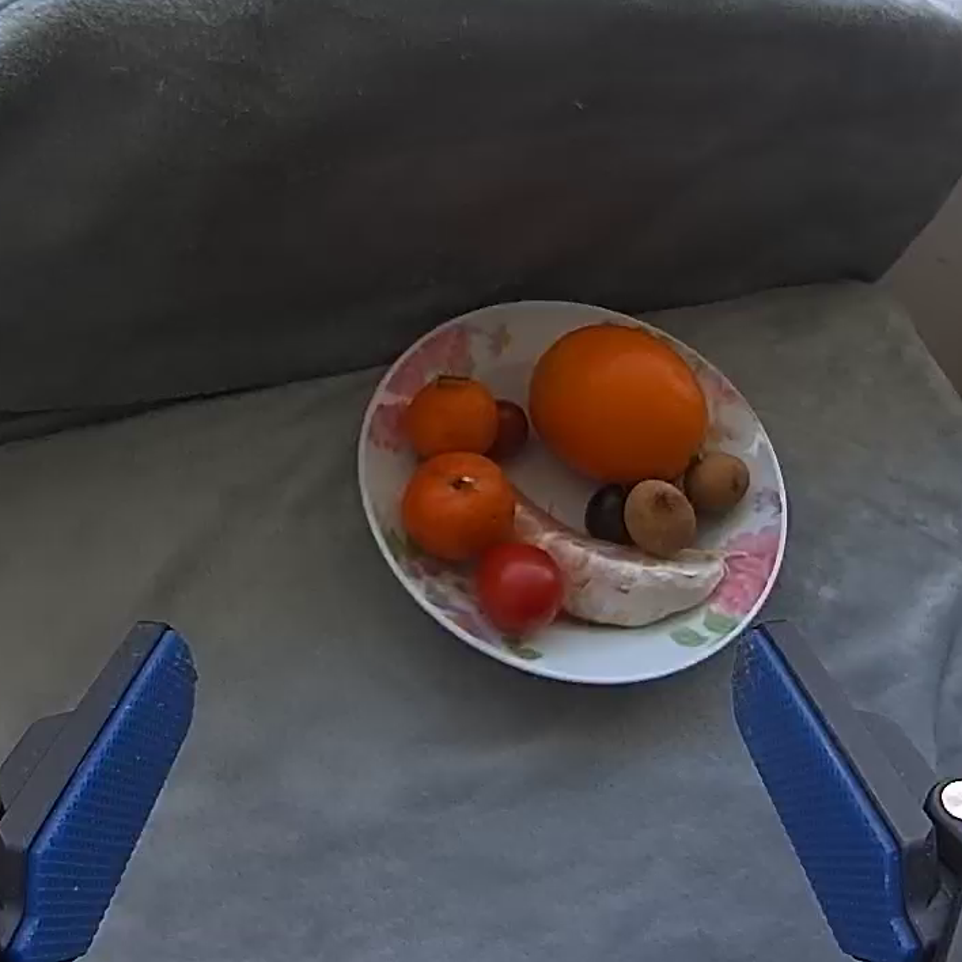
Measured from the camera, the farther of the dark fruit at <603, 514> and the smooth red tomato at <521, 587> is the dark fruit.
